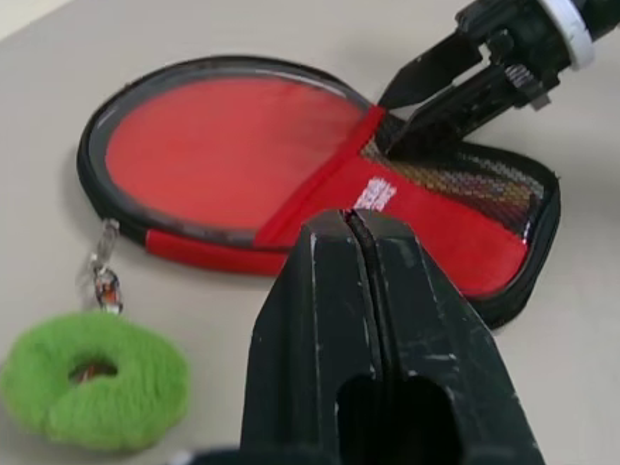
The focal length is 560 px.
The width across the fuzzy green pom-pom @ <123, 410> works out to 0.051 metres.
